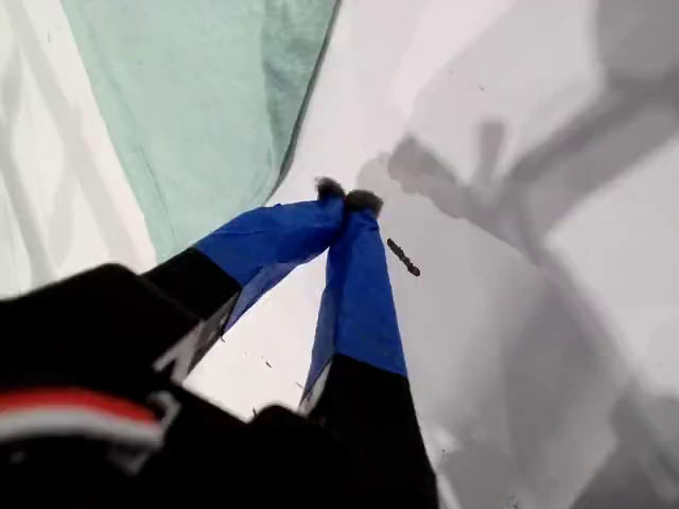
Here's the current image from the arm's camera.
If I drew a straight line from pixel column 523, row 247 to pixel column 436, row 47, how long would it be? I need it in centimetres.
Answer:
6.1 cm.
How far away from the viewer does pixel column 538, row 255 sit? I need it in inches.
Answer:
5.7 in.
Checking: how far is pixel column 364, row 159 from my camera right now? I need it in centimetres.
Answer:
17.3 cm.
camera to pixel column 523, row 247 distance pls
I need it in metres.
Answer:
0.146 m.
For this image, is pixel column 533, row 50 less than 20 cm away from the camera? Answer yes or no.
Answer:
Yes.
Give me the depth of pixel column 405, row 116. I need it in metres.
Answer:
0.157 m.
